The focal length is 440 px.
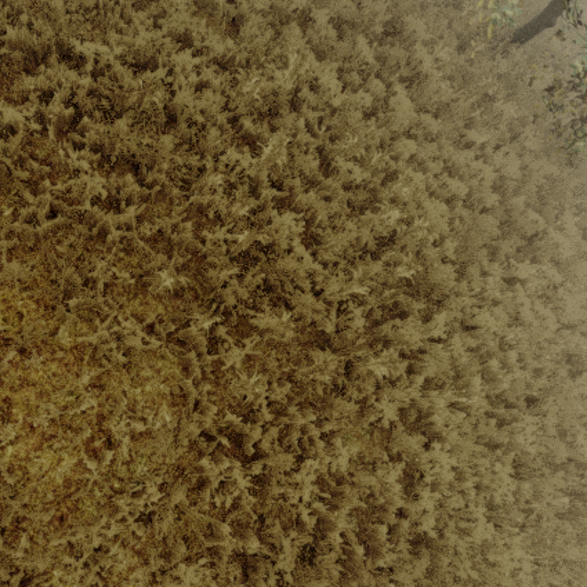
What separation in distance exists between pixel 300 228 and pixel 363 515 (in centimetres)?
369

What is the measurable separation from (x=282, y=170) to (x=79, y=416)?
3997 millimetres

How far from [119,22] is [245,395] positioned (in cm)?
505

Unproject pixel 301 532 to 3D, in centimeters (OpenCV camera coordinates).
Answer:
(8, 266, 509)

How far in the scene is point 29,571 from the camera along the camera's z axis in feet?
12.8

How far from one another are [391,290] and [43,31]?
529 cm

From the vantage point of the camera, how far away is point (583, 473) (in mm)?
7746

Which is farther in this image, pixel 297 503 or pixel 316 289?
pixel 316 289

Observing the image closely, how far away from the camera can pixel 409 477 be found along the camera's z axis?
617 centimetres

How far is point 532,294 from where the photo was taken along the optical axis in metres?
8.29

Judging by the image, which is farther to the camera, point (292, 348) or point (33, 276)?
point (292, 348)

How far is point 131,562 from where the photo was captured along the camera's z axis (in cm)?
430

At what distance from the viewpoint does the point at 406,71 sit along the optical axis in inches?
324

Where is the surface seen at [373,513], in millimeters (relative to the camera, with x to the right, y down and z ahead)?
(993, 2744, 5758)

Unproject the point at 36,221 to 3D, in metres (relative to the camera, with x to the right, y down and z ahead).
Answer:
(-2.77, -0.78, 4.60)

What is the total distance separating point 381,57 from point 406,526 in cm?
772

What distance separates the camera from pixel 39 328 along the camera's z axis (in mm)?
4372

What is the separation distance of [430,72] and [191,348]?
22.1 feet

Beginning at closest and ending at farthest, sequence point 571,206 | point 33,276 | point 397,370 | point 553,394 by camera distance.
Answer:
point 33,276
point 397,370
point 553,394
point 571,206

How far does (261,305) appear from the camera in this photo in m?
5.44

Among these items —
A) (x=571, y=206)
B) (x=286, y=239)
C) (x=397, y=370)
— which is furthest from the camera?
(x=571, y=206)

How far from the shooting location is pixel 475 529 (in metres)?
6.03

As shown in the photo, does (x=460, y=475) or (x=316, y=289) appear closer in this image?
(x=316, y=289)
